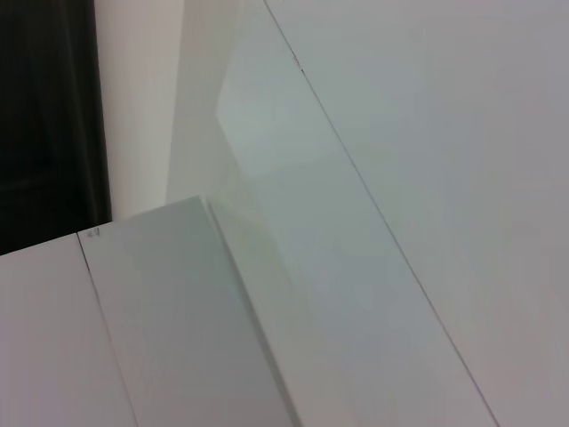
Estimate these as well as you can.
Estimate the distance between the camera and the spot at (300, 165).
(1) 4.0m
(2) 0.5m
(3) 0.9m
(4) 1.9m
3
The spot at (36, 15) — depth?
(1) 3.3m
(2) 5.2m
1
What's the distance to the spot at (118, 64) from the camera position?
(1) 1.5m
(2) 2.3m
2
